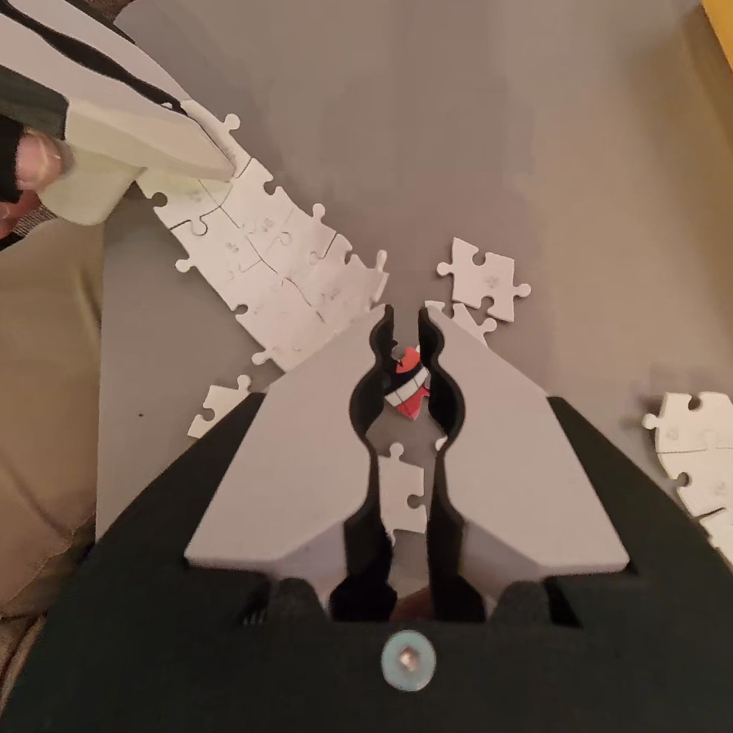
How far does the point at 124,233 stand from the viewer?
0.728 feet

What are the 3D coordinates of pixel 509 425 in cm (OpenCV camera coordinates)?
(2.9, 1.1, 8.6)

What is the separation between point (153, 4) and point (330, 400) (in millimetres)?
260

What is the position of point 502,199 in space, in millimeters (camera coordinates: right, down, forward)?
(61, -73, 188)

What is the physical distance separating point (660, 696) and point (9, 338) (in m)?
0.352

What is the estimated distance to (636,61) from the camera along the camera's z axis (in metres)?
0.184

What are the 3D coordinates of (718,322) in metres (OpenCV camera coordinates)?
(0.141, -0.018, 0.165)

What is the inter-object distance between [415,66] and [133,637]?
0.233m

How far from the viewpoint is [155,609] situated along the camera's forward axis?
0.201 feet

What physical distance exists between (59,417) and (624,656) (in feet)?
1.076

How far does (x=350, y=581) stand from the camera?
0.579 feet

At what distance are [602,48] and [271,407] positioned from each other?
21.8 centimetres

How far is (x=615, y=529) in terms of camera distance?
0.215ft

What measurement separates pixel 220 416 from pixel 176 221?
0.086 m

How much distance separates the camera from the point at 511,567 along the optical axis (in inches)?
2.54

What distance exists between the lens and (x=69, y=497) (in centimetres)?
31.0

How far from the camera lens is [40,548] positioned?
310mm

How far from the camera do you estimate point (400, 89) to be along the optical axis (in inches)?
8.04
